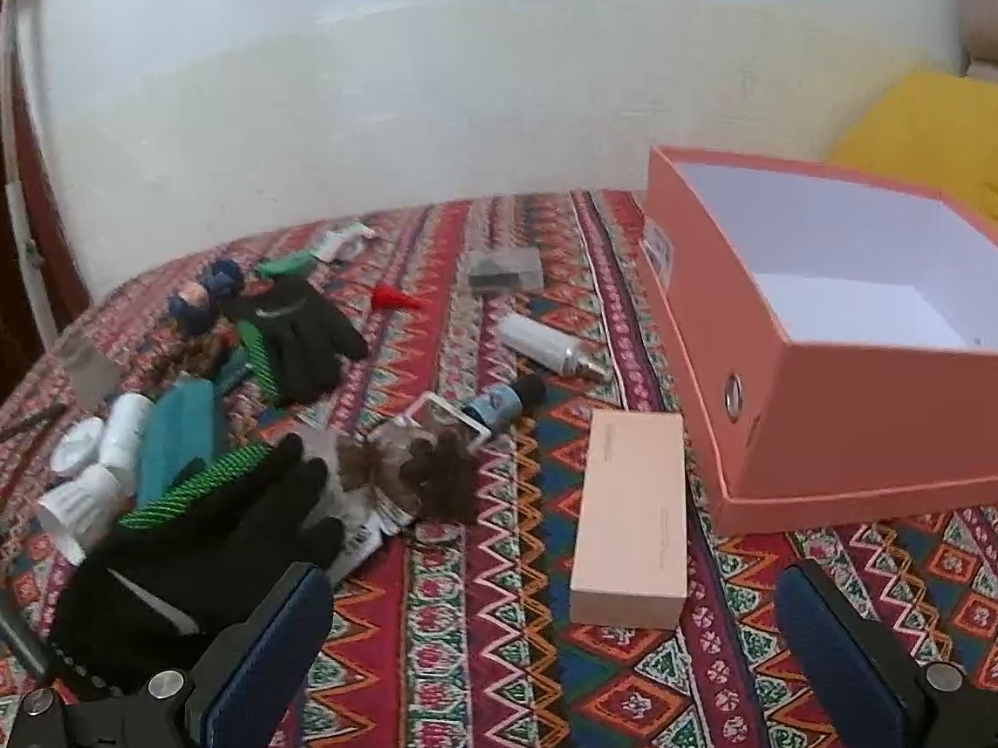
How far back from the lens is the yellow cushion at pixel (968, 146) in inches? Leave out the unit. 20.0
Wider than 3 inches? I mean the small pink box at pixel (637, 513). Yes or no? No
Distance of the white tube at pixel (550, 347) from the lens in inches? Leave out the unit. 15.9
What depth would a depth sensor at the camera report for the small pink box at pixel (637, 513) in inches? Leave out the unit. 10.3
